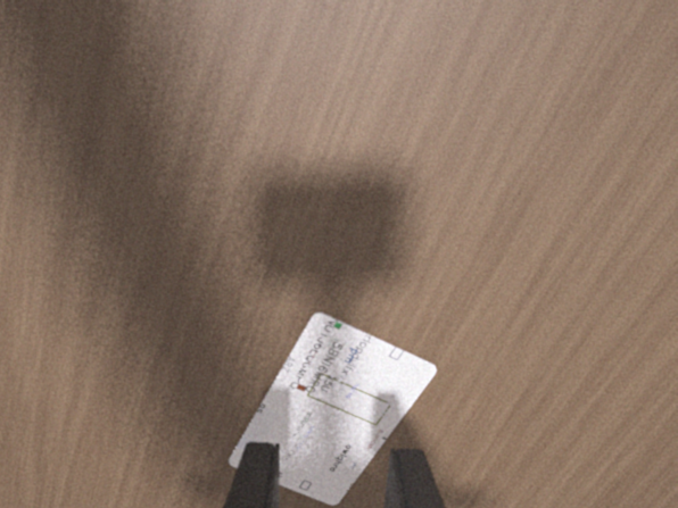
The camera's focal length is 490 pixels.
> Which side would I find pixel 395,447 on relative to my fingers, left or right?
Right.
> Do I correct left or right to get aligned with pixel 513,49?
Right.
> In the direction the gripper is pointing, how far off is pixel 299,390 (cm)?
Approximately 5 centimeters.
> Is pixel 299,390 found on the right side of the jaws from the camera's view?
No.
